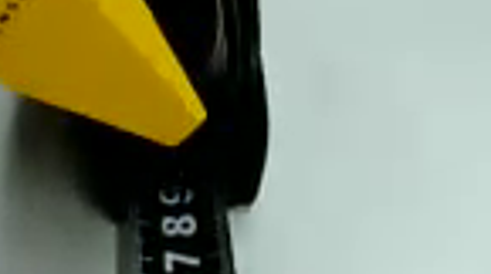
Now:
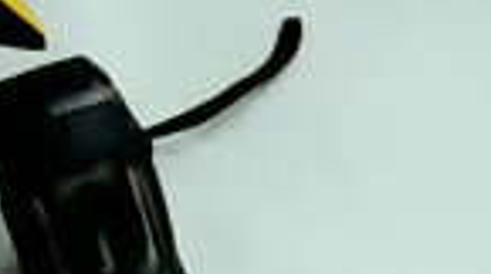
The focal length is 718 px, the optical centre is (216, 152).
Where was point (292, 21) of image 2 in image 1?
out of view
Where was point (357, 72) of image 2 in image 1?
out of view
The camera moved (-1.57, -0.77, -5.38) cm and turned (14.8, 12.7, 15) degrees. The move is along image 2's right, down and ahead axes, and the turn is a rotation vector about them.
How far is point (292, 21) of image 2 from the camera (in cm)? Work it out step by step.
Match in image 1: out of view, so can't triangulate
Estimated depth ≈ 37.1 cm
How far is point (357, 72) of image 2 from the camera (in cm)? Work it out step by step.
Match in image 1: out of view, so can't triangulate
Estimated depth ≈ 34.6 cm
